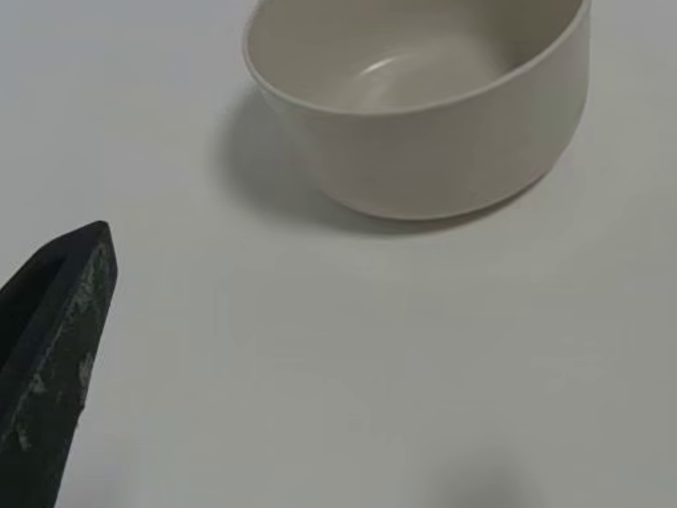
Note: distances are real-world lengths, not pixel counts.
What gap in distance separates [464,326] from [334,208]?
7.1cm

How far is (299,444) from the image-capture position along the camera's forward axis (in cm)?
24.2

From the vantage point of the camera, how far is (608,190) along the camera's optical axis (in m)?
0.275

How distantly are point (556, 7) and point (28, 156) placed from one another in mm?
226

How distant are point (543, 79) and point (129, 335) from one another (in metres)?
0.155

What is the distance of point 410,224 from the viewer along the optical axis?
288 mm

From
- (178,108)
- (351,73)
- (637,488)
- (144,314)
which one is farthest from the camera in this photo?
(178,108)

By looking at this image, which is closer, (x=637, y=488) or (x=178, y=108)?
(x=637, y=488)

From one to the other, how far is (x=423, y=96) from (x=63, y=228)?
0.147 metres

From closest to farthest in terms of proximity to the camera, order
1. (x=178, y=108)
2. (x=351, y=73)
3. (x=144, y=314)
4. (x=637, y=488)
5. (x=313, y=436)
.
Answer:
(x=637, y=488)
(x=313, y=436)
(x=144, y=314)
(x=351, y=73)
(x=178, y=108)

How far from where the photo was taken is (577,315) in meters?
0.247

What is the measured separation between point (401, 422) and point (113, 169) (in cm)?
17.3

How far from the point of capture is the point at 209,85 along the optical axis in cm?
37.0

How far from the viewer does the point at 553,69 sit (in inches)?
9.52

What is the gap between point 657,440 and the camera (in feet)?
0.711

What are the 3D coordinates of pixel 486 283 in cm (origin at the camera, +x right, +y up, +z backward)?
(4.5, -0.9, -26.3)

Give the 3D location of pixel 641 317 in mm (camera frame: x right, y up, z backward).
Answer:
(86, -18, -242)

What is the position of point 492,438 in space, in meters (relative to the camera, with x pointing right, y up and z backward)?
(0.041, -0.049, -0.229)

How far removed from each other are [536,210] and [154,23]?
0.753ft

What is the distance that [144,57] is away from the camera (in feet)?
1.312

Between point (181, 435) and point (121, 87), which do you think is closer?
point (181, 435)

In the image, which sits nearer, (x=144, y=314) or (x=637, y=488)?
(x=637, y=488)

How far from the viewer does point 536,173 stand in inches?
10.77
